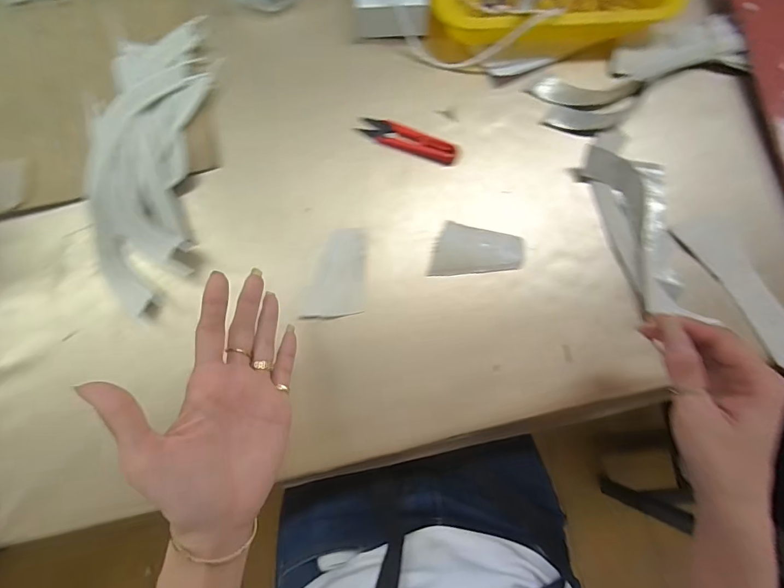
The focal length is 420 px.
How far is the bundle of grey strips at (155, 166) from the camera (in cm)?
38.7
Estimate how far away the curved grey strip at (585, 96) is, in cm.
43.3
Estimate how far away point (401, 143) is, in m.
0.414
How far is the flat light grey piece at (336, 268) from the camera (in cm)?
39.1
